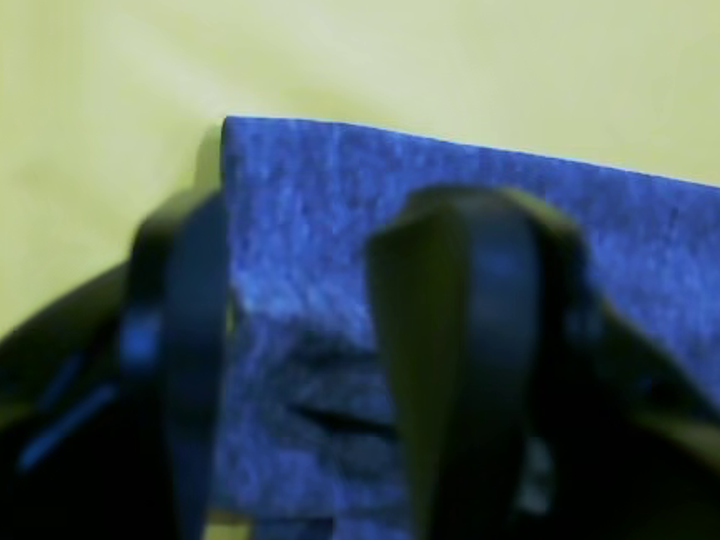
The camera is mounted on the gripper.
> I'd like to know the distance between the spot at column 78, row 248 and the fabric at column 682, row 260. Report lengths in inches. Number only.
6.5
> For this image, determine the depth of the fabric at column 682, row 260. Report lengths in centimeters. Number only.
25.7
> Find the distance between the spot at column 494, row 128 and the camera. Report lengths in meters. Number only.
0.240
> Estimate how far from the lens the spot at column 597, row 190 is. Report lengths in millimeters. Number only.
247
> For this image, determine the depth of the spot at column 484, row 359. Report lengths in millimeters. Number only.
86
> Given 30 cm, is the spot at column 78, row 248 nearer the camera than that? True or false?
True.
